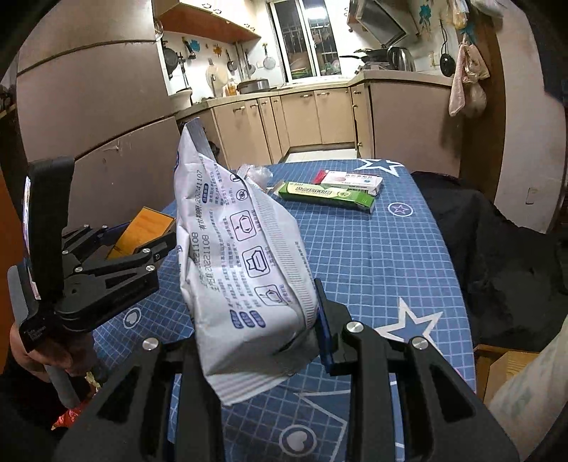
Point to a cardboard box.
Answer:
[497, 366]

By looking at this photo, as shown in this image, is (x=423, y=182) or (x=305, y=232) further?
(x=423, y=182)

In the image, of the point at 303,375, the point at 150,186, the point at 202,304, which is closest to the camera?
the point at 202,304

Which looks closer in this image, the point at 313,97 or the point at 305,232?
the point at 305,232

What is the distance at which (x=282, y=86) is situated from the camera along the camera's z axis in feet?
7.73

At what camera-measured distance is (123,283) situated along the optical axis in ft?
0.35

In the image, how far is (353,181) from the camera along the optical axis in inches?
14.27

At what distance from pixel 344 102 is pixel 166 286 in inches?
95.97

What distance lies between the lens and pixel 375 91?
76.4 centimetres

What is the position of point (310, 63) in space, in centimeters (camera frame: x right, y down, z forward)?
(31.8, -224.9, 220.2)

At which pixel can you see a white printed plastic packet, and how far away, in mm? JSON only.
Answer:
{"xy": [241, 227], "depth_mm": 100}

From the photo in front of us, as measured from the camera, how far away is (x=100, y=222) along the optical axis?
42.6 centimetres

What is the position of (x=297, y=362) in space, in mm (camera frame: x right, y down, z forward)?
(5, 55, 82)

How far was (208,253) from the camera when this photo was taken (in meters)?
0.09

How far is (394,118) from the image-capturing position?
32.16 inches

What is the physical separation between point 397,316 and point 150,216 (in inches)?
10.26

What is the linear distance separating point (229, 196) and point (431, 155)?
1134 millimetres

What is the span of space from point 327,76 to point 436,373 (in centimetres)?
306.1

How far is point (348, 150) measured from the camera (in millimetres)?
2276
